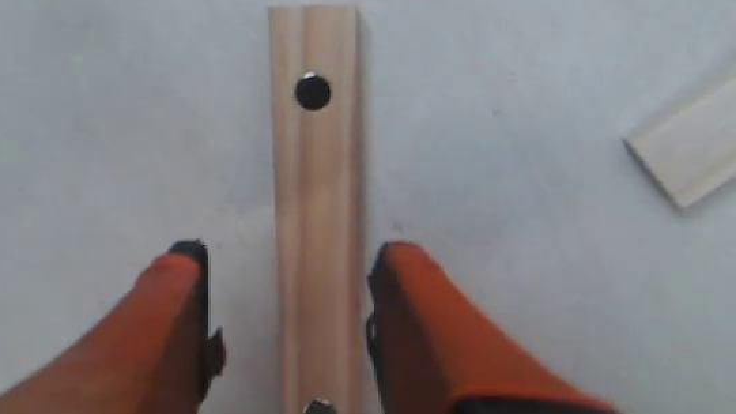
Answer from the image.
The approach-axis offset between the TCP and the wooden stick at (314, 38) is 3 centimeters.
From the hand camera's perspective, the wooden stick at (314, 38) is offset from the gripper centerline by 4 centimeters up.
